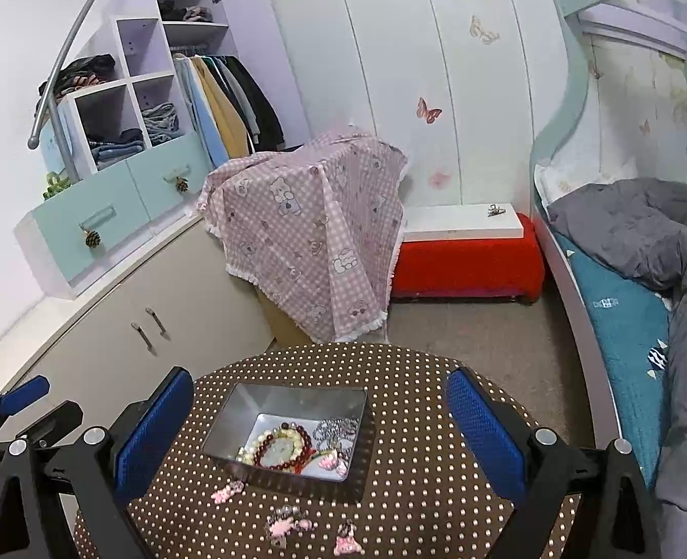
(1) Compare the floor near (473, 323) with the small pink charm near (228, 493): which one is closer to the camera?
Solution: The small pink charm.
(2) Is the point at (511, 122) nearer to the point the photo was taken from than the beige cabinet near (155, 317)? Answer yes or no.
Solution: No.
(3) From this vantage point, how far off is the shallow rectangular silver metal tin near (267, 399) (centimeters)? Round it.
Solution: 32 centimeters.
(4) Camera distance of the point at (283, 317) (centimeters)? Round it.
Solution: 129 centimeters.
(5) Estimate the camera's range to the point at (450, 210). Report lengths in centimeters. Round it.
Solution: 148 centimeters.
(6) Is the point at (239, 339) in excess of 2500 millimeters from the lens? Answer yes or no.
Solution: No.
